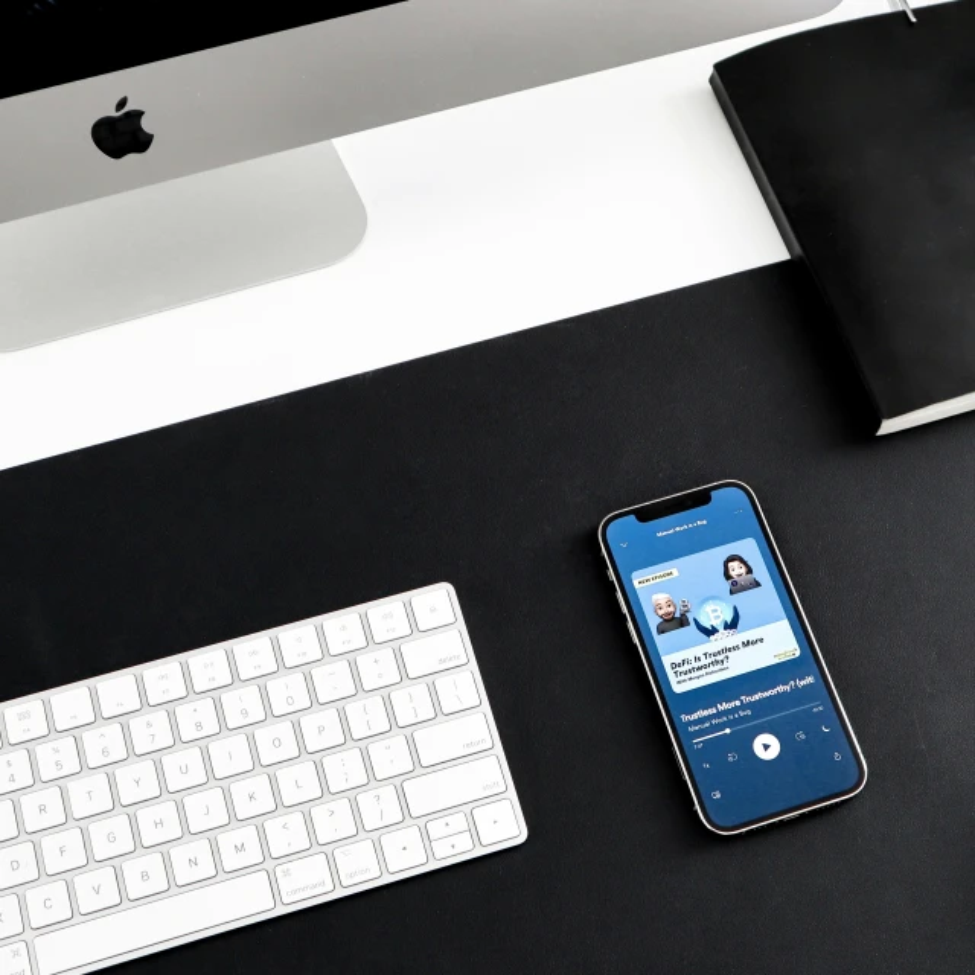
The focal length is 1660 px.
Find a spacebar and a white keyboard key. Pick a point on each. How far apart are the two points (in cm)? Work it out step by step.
Spacebar: at (153, 925), depth ≈ 67.9 cm
White keyboard key: at (454, 786), depth ≈ 70.0 cm
Difference in the image plane ≈ 13.4 cm
Depth difference = 70.0 - 67.9 = 2.1 cm
Total distance = √(difference in the image plane² + depth difference²) = √(13.4² + 2.1²) = 13.6 cm
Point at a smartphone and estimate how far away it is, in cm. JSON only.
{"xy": [730, 658], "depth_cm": 71.5}
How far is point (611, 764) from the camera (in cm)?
71.5
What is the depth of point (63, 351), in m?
0.779
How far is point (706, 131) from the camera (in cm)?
82.3
